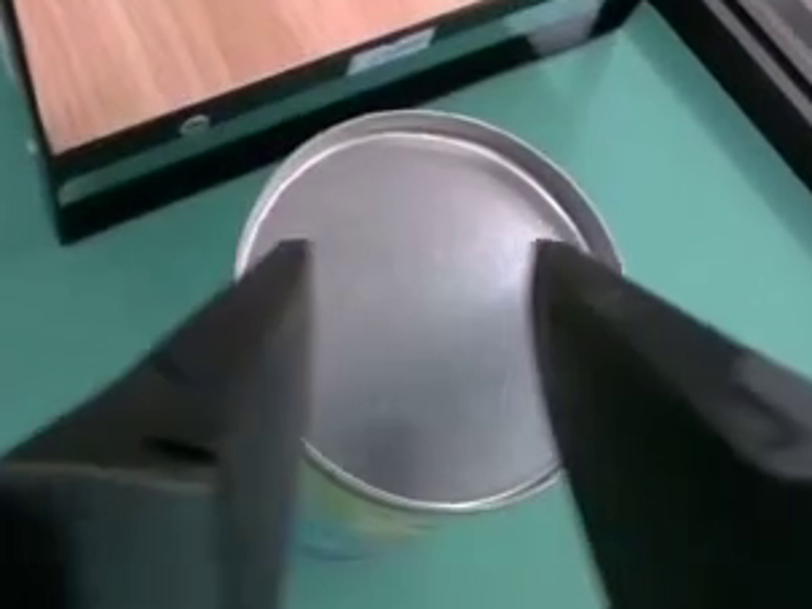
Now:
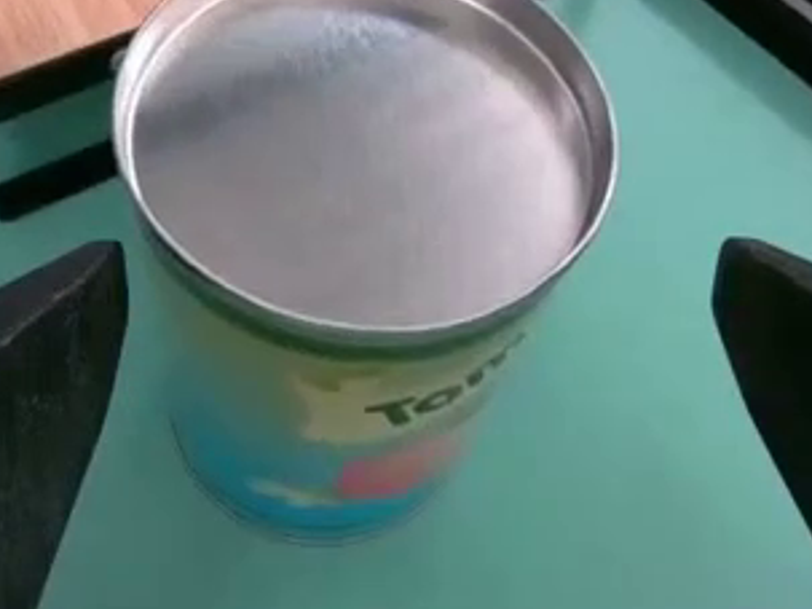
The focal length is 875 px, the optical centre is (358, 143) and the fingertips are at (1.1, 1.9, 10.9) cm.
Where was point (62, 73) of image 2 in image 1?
[136, 135]
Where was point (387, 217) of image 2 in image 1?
[427, 392]
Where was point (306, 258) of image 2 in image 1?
[365, 421]
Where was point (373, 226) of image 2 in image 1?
[415, 400]
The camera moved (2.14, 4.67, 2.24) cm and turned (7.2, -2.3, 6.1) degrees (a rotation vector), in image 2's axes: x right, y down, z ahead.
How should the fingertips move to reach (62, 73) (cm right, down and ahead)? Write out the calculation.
Match in image 1: (136, 135)
Lens distortion: small
With the camera's turn undone = (136, 135) rotated by (-7.2, 2.3, -6.1) degrees = (178, 267)
Shift in y = 267 - 73 = 194 px
Pixels from centre = 267 - 143 = 124 px
Depth = (focal length × move down - pixels from centre × move ahead) / shift = (875 × 4.67 - 124 × 2.24) / 194 = (4086.25 - 277.76) / 194 = 3808.49 / 194 = 19.6 cm
Right of the camera = (x - centre x) × depth / focal length = (62 - 358) × 19.6 / 875 = -6.6 cm
Down from the camera = (y - centre y) × depth / focal length = (73 - 143) × 19.6 / 875 = -1.6 cm
From the fingertips = (right, down, depth) - fingertips = (-6.6, -1.6, 19.6) - (1.1, 1.9, 10.9) = (-7.7, -3.5, 8.7) cm
Between the fingers? no
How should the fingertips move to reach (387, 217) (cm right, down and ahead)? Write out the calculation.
Match in image 1: (427, 392)
Lens distortion: small
With the camera's turn undone = (427, 392) rotated by (-7.2, 2.3, -6.1) degrees = (500, 506)
Shift in y = 506 - 217 = 289 px
Pixels from centre = 506 - 143 = 363 px
Depth = (focal length × move down - pixels from centre × move ahead) / shift = (875 × 4.67 - 363 × 2.24) / 289 = (4086.25 - 813.12) / 289 = 3273.13 / 289 = 11.3 cm
Right of the camera = (x - centre x) × depth / focal length = (387 - 358) × 11.3 / 875 = 0.4 cm
Down from the camera = (y - centre y) × depth / focal length = (217 - 143) × 11.3 / 875 = 1.0 cm
From the fingertips = (right, down, depth) - fingertips = (0.4, 1.0, 11.3) - (1.1, 1.9, 10.9) = (-0.7, -0.9, 0.4) cm
Between the fingers? maybe
